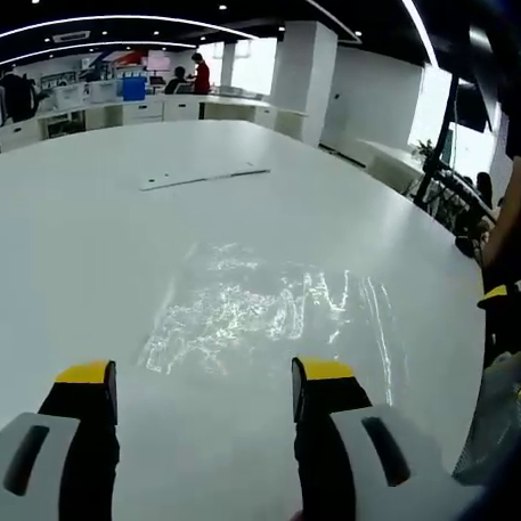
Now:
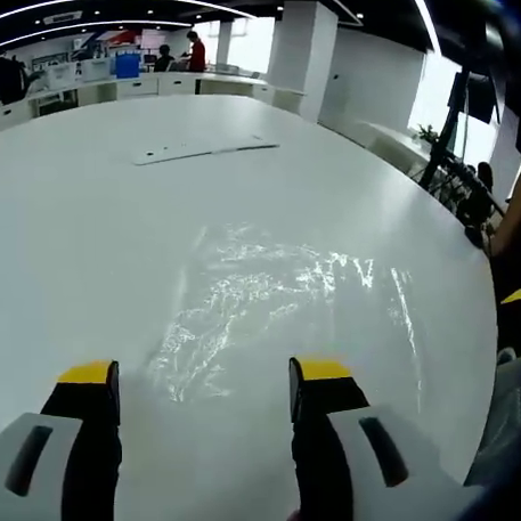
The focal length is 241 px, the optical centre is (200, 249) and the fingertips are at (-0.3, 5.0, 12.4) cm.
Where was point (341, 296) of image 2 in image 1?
[320, 305]
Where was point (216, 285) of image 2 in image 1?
[200, 295]
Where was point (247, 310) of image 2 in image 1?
[229, 315]
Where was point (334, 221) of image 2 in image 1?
[318, 239]
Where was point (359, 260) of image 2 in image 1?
[339, 272]
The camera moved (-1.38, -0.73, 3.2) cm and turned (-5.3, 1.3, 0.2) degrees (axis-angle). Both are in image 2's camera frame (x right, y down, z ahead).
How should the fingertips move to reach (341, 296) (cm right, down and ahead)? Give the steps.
In image 1: (320, 305)
Lens distortion: too large to triangulate
Estimated depth ≈ 18.5 cm
Right of the camera ≈ 12.5 cm
Down from the camera ≈ 4.2 cm
From the fingertips = (right, down, depth) − fingertips = (12.5, 4.2, 18.5) − (-0.3, 5.0, 12.4) = (12.8, -0.8, 6.1) cm
Between the fingers? no
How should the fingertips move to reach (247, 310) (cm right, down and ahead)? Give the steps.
In image 1: (229, 315)
Lens distortion: small
Corrected for the turn = (229, 315) rotated by (5.3, -1.3, -0.2) degrees = (223, 291)
Disparity in x = 223 − 247 = -24 px
Pixels from centre = 223 − 200 = 23 px
Depth = (focal length × move right − pixels from centre × move ahead) ÷ disparity = (241 × (-1.38) − 23 × 3.2) ÷ (-24) = (-332.58 − 73.6) ÷ (-24) = -406.18 ÷ (-24) = 16.9 cm
Right of the camera ≈ 3.5 cm
Down from the camera ≈ 4.5 cm
From the fingertips = (right, down, depth) − fingertips = (3.5, 4.5, 16.9) − (-0.3, 5.0, 12.4) = (3.8, -0.5, 4.5) cm
Between the fingers? no
